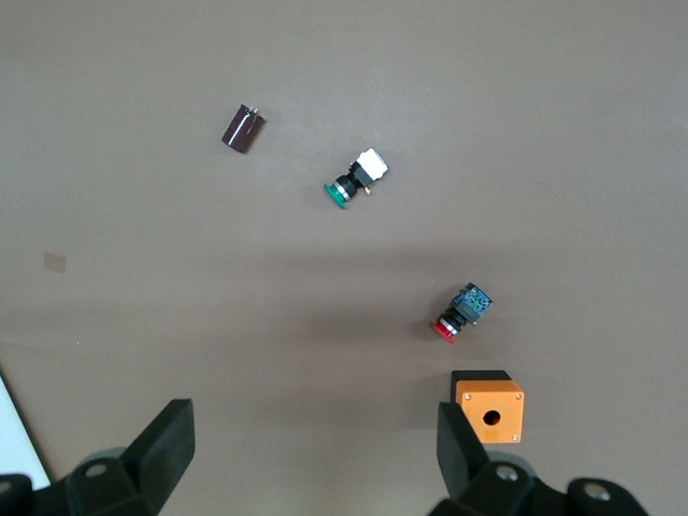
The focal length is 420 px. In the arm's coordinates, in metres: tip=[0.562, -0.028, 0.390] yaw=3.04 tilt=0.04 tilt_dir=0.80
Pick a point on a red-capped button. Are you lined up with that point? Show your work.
Red-capped button: pixel (460, 312)
Spot straight below the gripper: (343, 260)
Error right in the image ≈ 0.150 m
Error up in the image ≈ -0.065 m
Image right, in the arm's axes = (cos(yaw), sin(yaw)) = (cos(3.04), sin(3.04)) = (-0.995, 0.101)
Image up, in the arm's axes = (-sin(yaw), cos(yaw)) = (-0.101, -0.995)
Move = error right · image right + error up · image up = 0.150 · (-0.995, 0.101) + (-0.065) · (-0.101, -0.995) = (-0.143, 0.080) m
Target = tip + move = (0.562, -0.028) + (-0.143, 0.080) = (0.419, 0.052) m
Distance to move = √((-0.143)² + 0.080²) = 0.164 m
Lined up (within 0.02 m)? 0.164 ≥ 0.02, so no
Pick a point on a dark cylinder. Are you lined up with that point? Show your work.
Dark cylinder: pixel (242, 128)
Spot straight below the gripper: (343, 260)
Error right in the image ≈ -0.120 m
Error up in the image ≈ 0.167 m
Image right, in the arm's axes = (cos(yaw), sin(yaw)) = (cos(3.04), sin(3.04)) = (-0.995, 0.101)
Image up, in the arm's axes = (-sin(yaw), cos(yaw)) = (-0.101, -0.995)
Move = error right · image right + error up · image up = -0.120 · (-0.995, 0.101) + 0.167 · (-0.101, -0.995) = (0.103, -0.178) m
Target = tip + move = (0.562, -0.028) + (0.103, -0.178) = (0.665, -0.206) m
Distance to move = √(0.103² + (-0.178)²) = 0.206 m
Lined up (within 0.02 m)? 0.206 ≥ 0.02, so no
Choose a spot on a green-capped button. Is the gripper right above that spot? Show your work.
Green-capped button: pixel (355, 180)
Spot straight below the gripper: (343, 260)
Error right in the image ≈ 0.017 m
Error up in the image ≈ 0.103 m
Image right, in the arm's axes = (cos(yaw), sin(yaw)) = (cos(3.04), sin(3.04)) = (-0.995, 0.101)
Image up, in the arm's axes = (-sin(yaw), cos(yaw)) = (-0.101, -0.995)
Move = error right · image right + error up · image up = 0.017 · (-0.995, 0.101) + 0.103 · (-0.101, -0.995) = (-0.027, -0.101) m
Target = tip + move = (0.562, -0.028) + (-0.027, -0.101) = (0.535, -0.129) m
Distance to move = √((-0.027)² + (-0.101)²) = 0.105 m
Lined up (within 0.02 m)? 0.105 ≥ 0.02, so no
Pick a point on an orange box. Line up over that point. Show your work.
Orange box: pixel (490, 406)
Spot straight below the gripper: (343, 260)
Error right in the image ≈ 0.184 m
Error up in the image ≈ -0.177 m
Image right, in the arm's axes = (cos(yaw), sin(yaw)) = (cos(3.04), sin(3.04)) = (-0.995, 0.101)
Image up, in the arm's axes = (-sin(yaw), cos(yaw)) = (-0.101, -0.995)
Move = error right · image right + error up · image up = 0.184 · (-0.995, 0.101) + (-0.177) · (-0.101, -0.995) = (-0.165, 0.195) m
Target = tip + move = (0.562, -0.028) + (-0.165, 0.195) = (0.397, 0.167) m
Distance to move = √((-0.165)² + 0.195²) = 0.255 m
Lined up before moving (within 0.02 m)? 0.255 ≥ 0.02, so no
